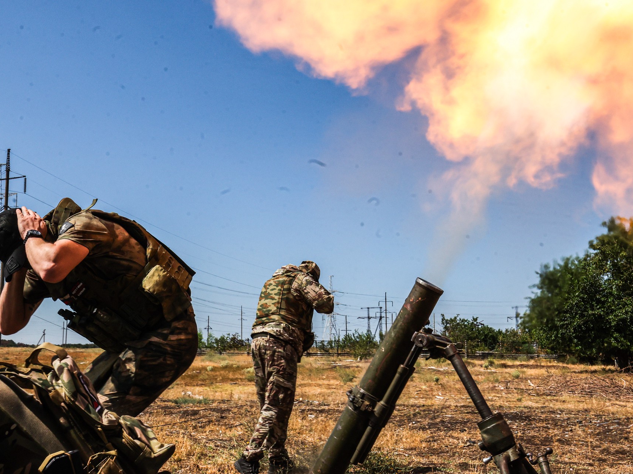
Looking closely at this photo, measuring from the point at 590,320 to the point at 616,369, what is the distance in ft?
9.25

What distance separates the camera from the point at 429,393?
13885mm

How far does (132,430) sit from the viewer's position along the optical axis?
2398mm

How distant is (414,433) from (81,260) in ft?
19.4

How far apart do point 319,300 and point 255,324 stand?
714mm

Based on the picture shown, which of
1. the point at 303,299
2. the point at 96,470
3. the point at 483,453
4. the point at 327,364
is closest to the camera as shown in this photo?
the point at 96,470

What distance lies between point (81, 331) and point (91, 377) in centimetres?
34

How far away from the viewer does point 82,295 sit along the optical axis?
3532 millimetres

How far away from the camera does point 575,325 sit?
1044 inches

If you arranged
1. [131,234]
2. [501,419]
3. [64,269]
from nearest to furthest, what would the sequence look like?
[501,419], [64,269], [131,234]

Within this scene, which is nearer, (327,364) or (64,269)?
(64,269)

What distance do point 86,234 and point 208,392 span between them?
1120 centimetres

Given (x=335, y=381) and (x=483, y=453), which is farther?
(x=335, y=381)

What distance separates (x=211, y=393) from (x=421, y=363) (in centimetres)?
1778

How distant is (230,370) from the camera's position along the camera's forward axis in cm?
2309

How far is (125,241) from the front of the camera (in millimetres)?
3539

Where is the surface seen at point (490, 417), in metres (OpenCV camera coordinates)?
(0.78, 0.82, 2.48)

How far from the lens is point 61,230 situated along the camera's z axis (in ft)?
10.5

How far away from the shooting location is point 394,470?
531cm

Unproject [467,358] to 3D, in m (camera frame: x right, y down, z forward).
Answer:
(12.00, 9.64, 43.47)

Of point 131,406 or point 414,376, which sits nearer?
point 131,406

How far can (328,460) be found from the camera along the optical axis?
290cm

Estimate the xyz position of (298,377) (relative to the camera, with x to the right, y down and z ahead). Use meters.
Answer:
(-0.65, 5.15, 20.18)
